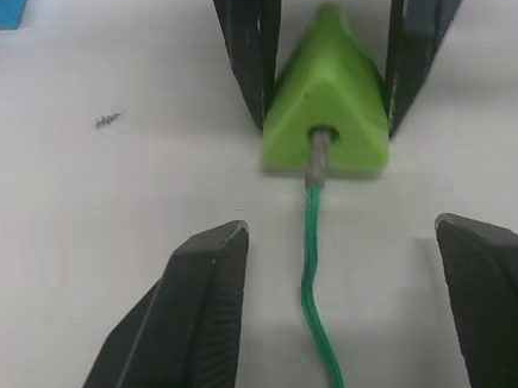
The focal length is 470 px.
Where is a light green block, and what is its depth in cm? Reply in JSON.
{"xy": [329, 87], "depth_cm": 10.1}
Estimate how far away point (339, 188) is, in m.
0.118
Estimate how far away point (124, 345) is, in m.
0.062
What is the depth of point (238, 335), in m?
0.085
